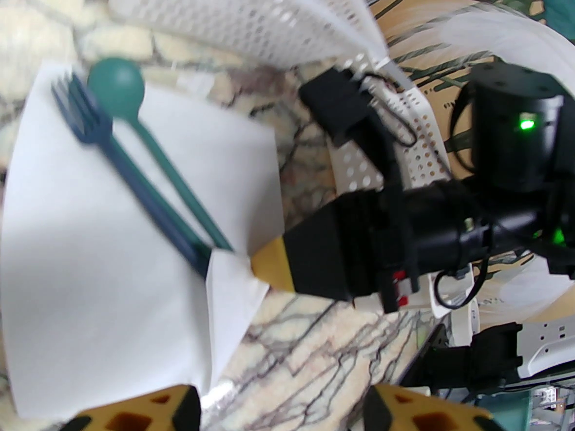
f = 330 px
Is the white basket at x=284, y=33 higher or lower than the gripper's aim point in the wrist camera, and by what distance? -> up 13cm
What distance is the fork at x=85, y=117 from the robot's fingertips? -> 16cm
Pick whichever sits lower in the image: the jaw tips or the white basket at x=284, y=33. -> the jaw tips
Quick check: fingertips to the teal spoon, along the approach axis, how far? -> 12cm
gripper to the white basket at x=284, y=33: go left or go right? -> right
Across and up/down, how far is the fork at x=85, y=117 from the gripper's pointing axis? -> left 10cm, then up 8cm
